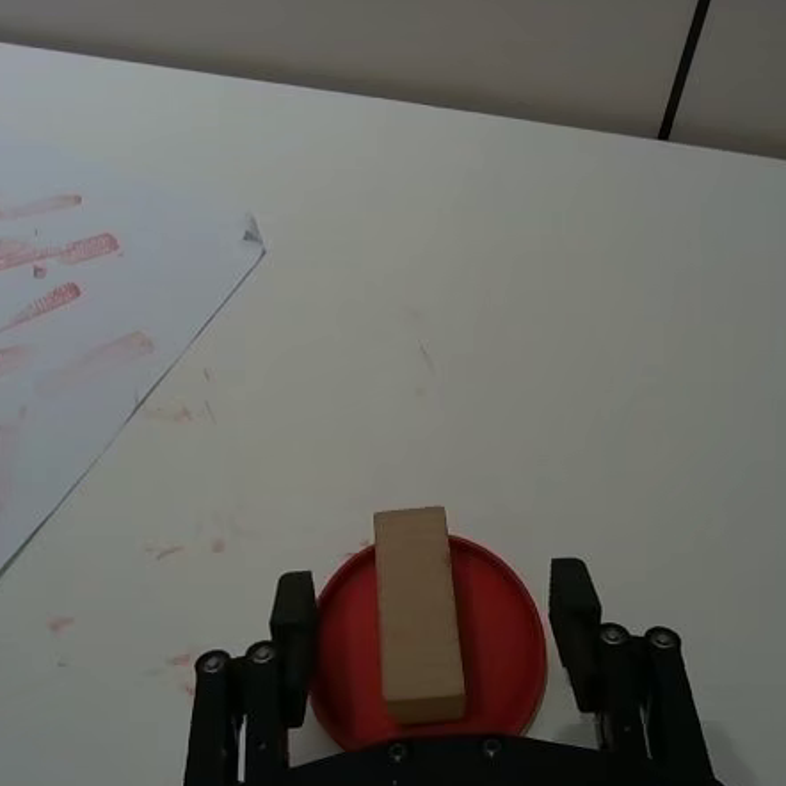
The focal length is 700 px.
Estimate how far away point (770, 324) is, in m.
0.250
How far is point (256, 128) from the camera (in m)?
0.323
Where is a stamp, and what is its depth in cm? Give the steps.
Location: (417, 610)
Endpoints: (405, 508), (427, 723)
Size in the image = √((427 - 405)² + (723 - 508)²) = 216 px
True size ≈ 5.3 cm
Distance = focal length · true size / size in the image = 700 · 5.3 / 216 = 17.2 cm
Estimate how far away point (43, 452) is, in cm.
23.2
